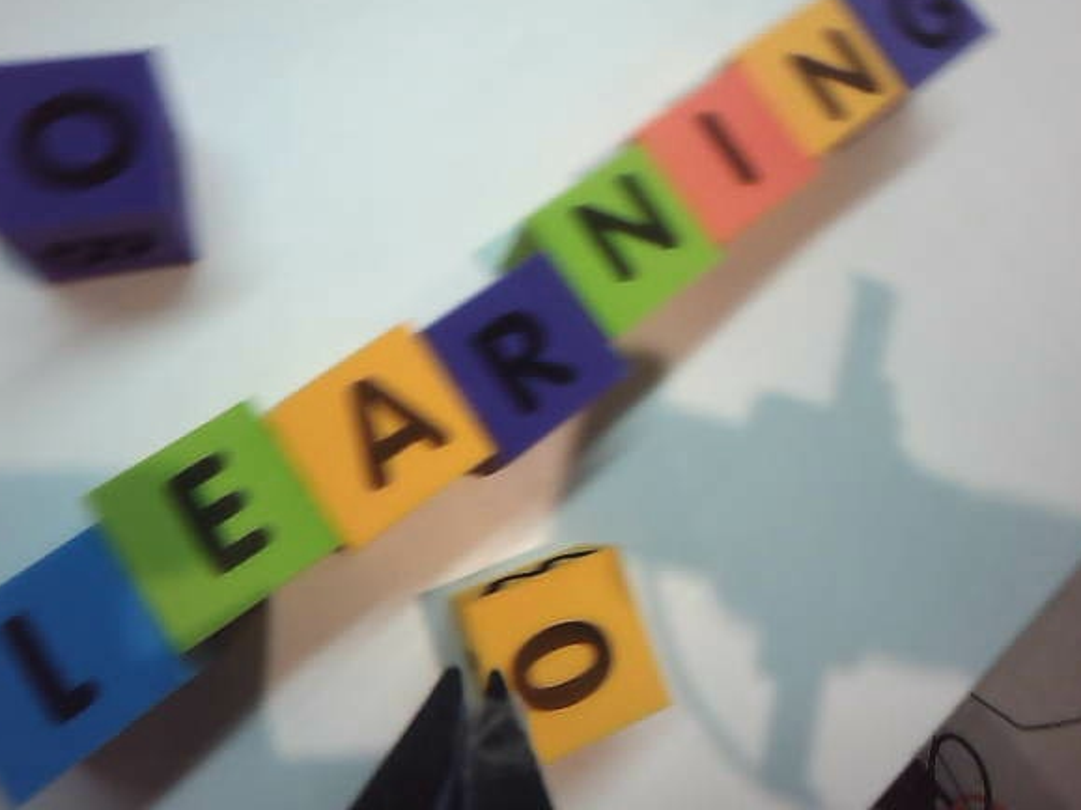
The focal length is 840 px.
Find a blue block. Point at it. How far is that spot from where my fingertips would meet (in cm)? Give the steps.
Where the fingertips would meet: pixel (470, 704), depth: about 9.5 cm
Blue block: pixel (55, 659), depth: about 22.3 cm
Forward = object depth - fingertip depth = 22.3 - 9.5 = 12.8 cm
Right of the fingertips: about -12.1 cm
Down from the fingertips: about 3.9 cm
Straight-line distance = sqrt(forward^2 + right^2 + down^2) = sqrt(12.8^2 + (-12.1)^2 + 3.9^2) = 18.0 cm
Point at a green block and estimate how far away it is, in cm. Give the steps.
Pixel: (211, 521)
Edges: (164, 449), (261, 599)
Size in pixels = sqrt((261 - 164)^2 + (599 - 449)^2) = 179 px
Actual size: about 4.9 cm
Depth = focal length * actual size / size in pixels = 840 * 4.9 / 179 = 23.0 cm
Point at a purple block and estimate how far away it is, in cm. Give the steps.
Pixel: (83, 176)
Edges: (72, 58), (96, 275)
Size in pixels = sqrt((96 - 72)^2 + (275 - 58)^2) = 218 px
Actual size: about 7.0 cm
Depth = focal length * actual size / size in pixels = 840 * 7.0 / 218 = 27.0 cm
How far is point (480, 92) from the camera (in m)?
0.335
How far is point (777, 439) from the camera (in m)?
0.332
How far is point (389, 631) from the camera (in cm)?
29.1
